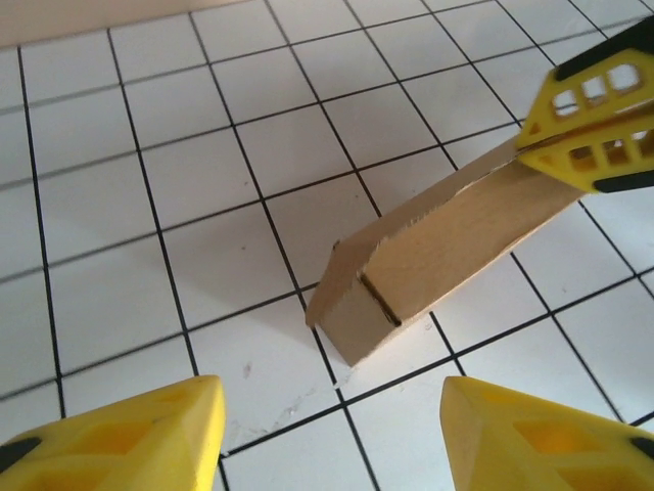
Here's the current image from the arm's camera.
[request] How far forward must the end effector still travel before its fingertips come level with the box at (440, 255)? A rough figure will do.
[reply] 11 centimetres
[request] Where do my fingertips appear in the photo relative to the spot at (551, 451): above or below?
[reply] above
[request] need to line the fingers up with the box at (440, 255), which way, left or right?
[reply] right
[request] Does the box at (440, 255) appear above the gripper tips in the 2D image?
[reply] yes
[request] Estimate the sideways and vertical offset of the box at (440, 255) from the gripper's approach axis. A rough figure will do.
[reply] right 6 centimetres and down 2 centimetres
